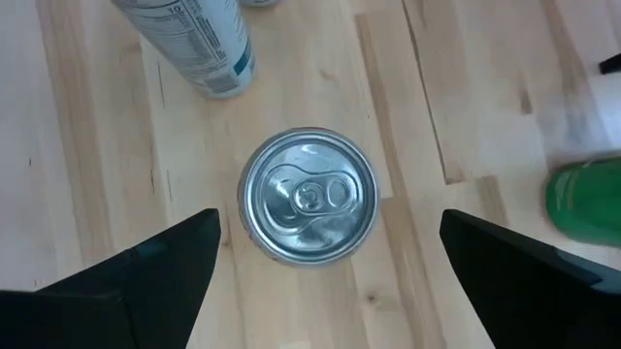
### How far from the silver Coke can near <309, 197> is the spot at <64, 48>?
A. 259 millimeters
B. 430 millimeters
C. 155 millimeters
A

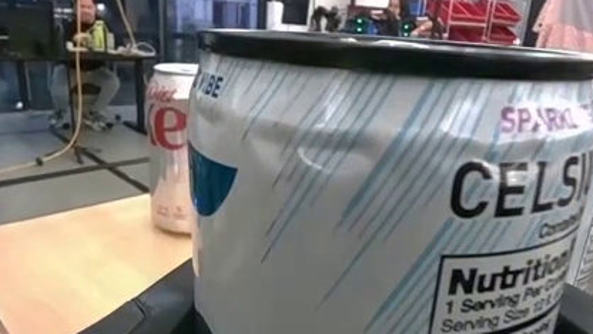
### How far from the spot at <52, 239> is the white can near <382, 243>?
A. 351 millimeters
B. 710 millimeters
A

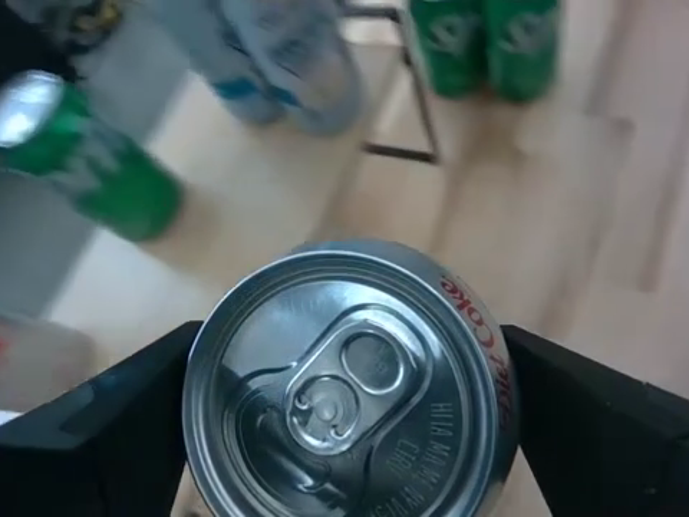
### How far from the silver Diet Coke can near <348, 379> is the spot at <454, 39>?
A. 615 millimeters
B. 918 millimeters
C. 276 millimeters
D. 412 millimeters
D

